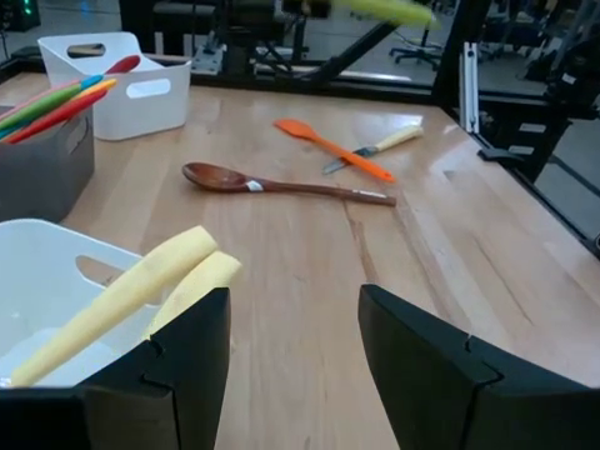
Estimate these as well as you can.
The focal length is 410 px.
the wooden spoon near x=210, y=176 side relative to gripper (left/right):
Left.
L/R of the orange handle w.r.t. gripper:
Right.
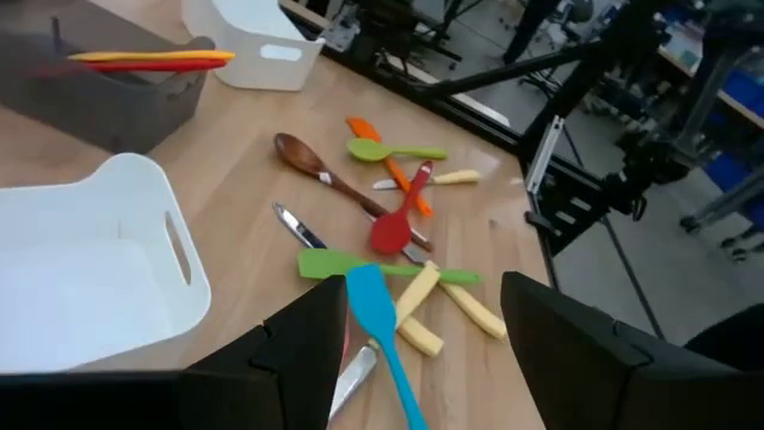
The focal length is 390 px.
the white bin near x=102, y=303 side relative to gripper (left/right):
Left.
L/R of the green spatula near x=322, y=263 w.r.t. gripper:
Left.
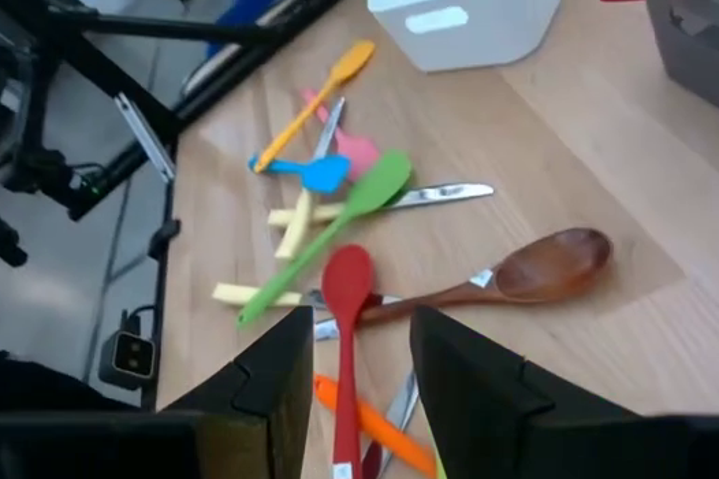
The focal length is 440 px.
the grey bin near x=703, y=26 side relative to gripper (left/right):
Right.
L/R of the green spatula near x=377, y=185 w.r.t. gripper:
Right.
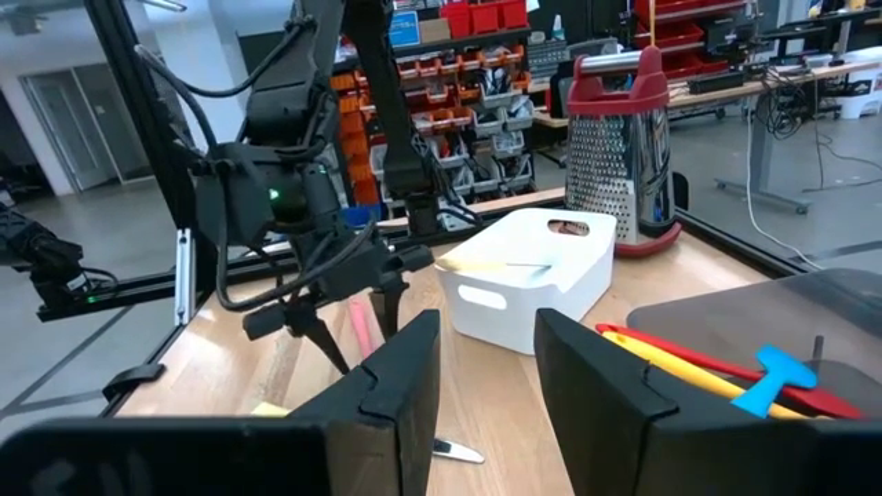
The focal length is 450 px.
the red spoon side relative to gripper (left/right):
Right.
